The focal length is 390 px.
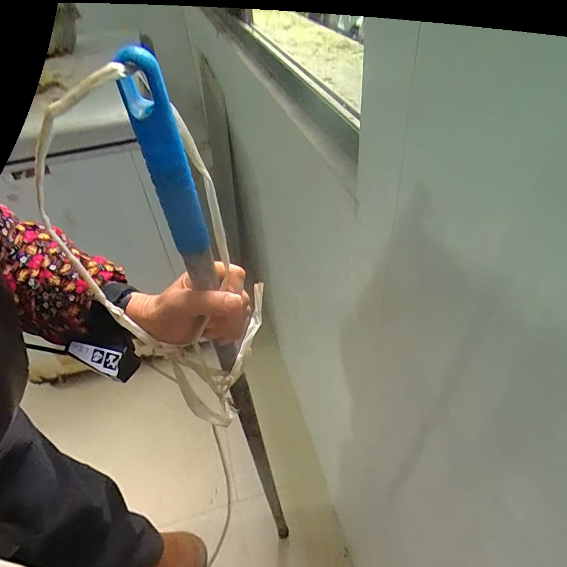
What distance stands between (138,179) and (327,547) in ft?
3.612

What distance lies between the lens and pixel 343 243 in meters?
0.972

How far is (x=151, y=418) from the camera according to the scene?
55.36 inches

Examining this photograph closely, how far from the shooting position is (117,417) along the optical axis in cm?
142.8

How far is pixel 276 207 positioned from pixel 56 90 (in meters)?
0.758

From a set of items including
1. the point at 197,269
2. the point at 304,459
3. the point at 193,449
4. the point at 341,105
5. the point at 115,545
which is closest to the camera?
the point at 197,269

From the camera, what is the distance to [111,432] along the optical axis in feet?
4.588

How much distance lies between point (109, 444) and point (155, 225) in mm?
817

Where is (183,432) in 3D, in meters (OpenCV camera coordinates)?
(-0.347, 0.518, 1.350)

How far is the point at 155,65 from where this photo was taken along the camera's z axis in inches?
8.90

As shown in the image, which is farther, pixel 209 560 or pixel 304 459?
pixel 304 459

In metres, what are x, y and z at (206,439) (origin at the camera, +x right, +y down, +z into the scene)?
(-0.260, 0.527, 1.317)

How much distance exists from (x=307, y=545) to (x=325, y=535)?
5.4 centimetres

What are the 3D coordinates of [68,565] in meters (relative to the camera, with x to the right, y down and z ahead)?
(-0.439, 0.574, 0.794)

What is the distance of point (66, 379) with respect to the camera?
4.683ft

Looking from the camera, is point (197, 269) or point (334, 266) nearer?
point (197, 269)

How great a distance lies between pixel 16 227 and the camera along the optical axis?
1.253ft

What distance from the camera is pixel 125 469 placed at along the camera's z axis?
132.1 cm

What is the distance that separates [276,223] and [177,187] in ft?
2.811

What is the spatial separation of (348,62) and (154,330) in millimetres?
767

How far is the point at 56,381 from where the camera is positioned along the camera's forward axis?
140.9 cm

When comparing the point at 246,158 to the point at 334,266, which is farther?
the point at 246,158

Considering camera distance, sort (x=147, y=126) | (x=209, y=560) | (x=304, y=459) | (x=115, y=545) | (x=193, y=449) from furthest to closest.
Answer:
(x=193, y=449) → (x=304, y=459) → (x=209, y=560) → (x=115, y=545) → (x=147, y=126)
